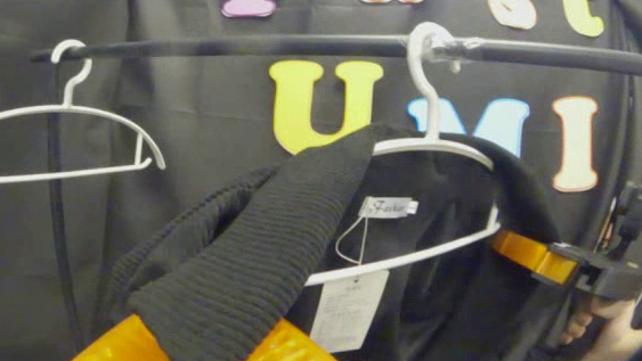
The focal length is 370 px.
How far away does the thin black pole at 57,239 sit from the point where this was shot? 0.475 m.
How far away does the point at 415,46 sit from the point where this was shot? 0.268 m.
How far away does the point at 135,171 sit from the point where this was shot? 1.058 m.
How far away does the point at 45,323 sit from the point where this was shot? 0.861 m.
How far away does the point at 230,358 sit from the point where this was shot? 0.093 m.
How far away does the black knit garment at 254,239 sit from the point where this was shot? 0.138 m.
